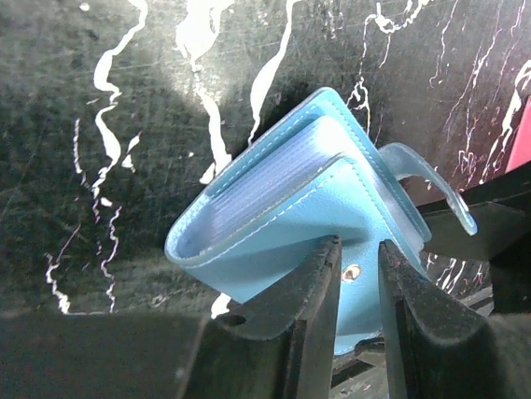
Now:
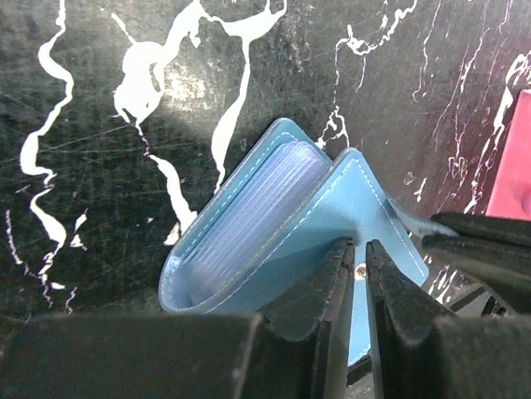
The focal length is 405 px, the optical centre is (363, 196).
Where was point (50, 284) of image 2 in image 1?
[100, 199]
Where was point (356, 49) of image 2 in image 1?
[382, 26]
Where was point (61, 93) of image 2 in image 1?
[135, 20]
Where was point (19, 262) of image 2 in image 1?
[78, 170]
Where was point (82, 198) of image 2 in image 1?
[138, 121]
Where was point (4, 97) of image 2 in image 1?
[91, 14]
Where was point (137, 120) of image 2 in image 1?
[192, 56]
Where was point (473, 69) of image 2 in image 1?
[485, 66]
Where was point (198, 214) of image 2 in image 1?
[232, 159]
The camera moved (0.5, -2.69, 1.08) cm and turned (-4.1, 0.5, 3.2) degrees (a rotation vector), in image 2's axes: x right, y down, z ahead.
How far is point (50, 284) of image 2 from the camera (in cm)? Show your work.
Match in image 1: (100, 199)
Lens distortion: small
Corrected for the turn = (100, 199) rotated by (4.1, -0.5, -3.2) degrees = (95, 185)
Shift in y = 185 - 284 = -99 px
Pixels from centre = 185 - 196 = -11 px
Depth = (focal length * move down - pixels from centre * move ahead) / shift = (405 * (-2.69) - (-11) * 1.08) / (-99) = (-1089.45 - (-11.88)) / (-99) = -1077.57 / (-99) = 10.9 cm
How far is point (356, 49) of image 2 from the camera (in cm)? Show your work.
Match in image 1: (382, 26)
Lens distortion: small
Corrected for the turn = (382, 26) rotated by (4.1, -0.5, -3.2) degrees = (368, -10)
Shift in y = -10 - 49 = -59 px
Pixels from centre = -10 - 196 = -206 px
Depth = (focal length * move down - pixels from centre * move ahead) / shift = (405 * (-2.69) - (-206) * 1.08) / (-59) = (-1089.45 - (-222.48)) / (-59) = -866.97 / (-59) = 14.7 cm
